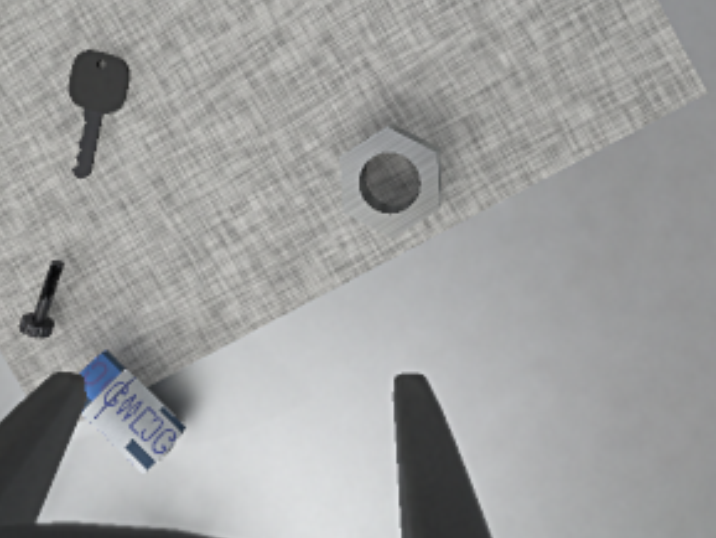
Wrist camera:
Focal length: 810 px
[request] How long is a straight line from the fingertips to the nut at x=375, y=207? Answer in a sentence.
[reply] Measured from the fingertips, the nut at x=375, y=207 is 18.8 cm away.
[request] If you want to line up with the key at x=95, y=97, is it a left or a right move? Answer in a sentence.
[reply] The lateral correction needed for the key at x=95, y=97 is to the left.
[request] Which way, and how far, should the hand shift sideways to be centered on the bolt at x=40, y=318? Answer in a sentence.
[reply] Centering the tool tip on the bolt at x=40, y=318 calls for a sideways translation of 12.0 cm left.
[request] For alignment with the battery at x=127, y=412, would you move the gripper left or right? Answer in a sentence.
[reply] Horizontally, the battery at x=127, y=412 is offset from the gripper to the left.
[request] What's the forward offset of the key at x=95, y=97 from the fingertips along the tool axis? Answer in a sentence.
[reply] To be level with the key at x=95, y=97, the gripper must still advance 22.0 cm.
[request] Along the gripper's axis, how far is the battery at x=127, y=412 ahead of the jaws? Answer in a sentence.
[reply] Only counting the approach direction, the battery at x=127, y=412 is forward of the fingertip plane by 16.8 cm.
